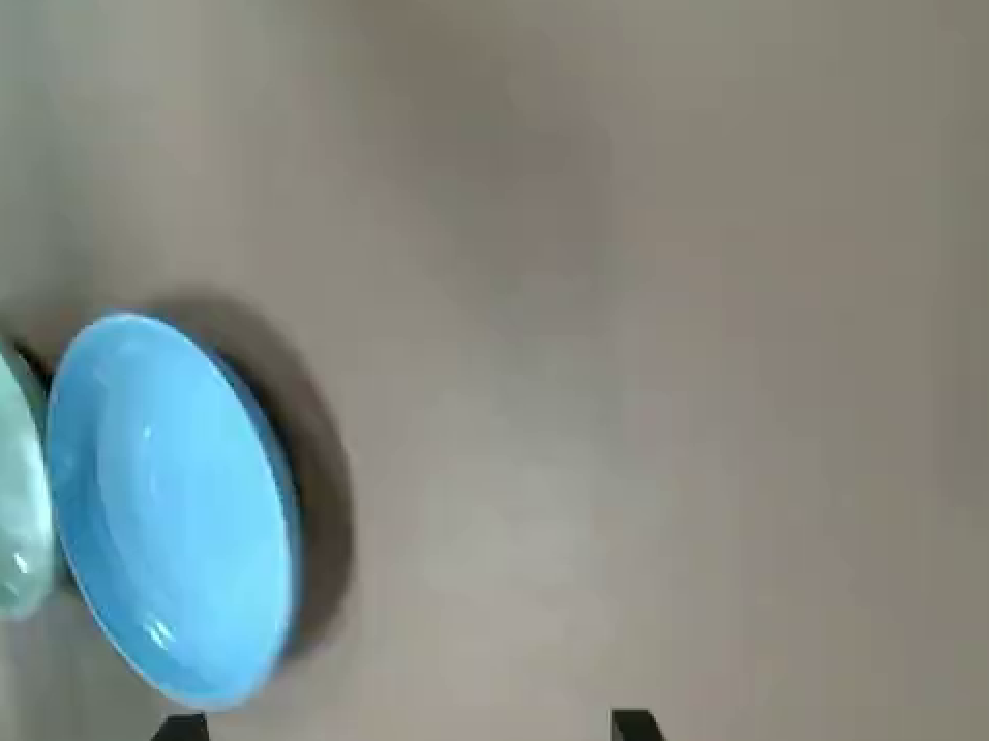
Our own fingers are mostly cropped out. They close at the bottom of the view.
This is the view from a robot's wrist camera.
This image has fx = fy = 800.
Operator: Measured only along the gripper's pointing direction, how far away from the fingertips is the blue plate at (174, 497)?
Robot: 0.252m
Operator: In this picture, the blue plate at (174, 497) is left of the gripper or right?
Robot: left
